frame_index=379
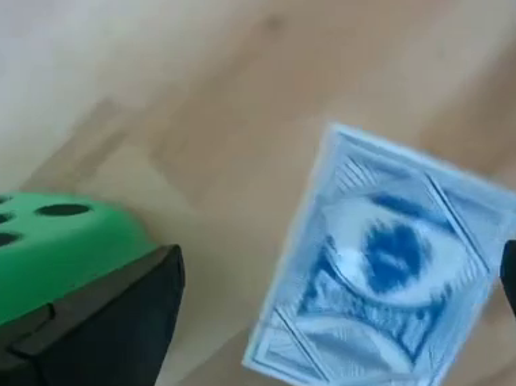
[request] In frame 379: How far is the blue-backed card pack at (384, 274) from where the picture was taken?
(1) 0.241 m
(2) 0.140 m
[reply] 2
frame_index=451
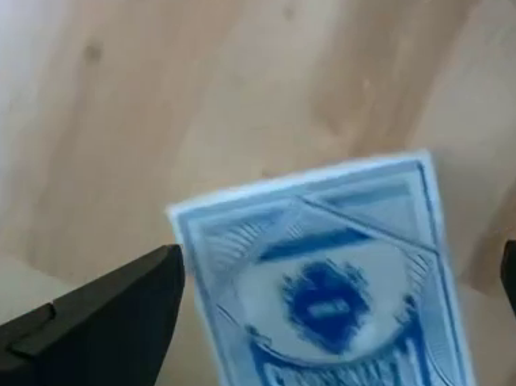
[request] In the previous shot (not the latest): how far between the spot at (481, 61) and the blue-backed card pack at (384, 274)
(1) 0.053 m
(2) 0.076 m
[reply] 2
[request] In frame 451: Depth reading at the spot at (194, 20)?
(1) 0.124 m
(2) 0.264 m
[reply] 1
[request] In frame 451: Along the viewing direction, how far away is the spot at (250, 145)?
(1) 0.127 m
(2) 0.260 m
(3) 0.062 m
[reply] 1
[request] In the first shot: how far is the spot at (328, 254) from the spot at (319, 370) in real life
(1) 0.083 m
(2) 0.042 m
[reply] 2
